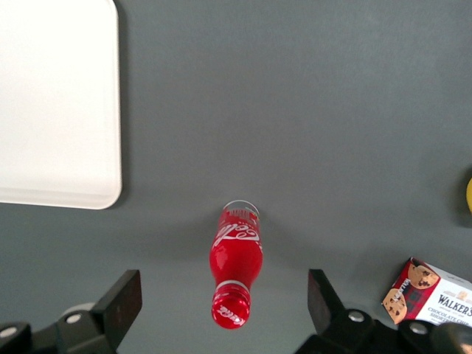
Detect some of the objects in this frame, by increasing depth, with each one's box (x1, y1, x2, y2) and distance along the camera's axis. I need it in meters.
1. red soda bottle: [209, 201, 263, 329]; 0.251 m
2. white plastic tray: [0, 0, 122, 209]; 0.354 m
3. Walkers cookie box: [382, 257, 472, 327]; 0.358 m

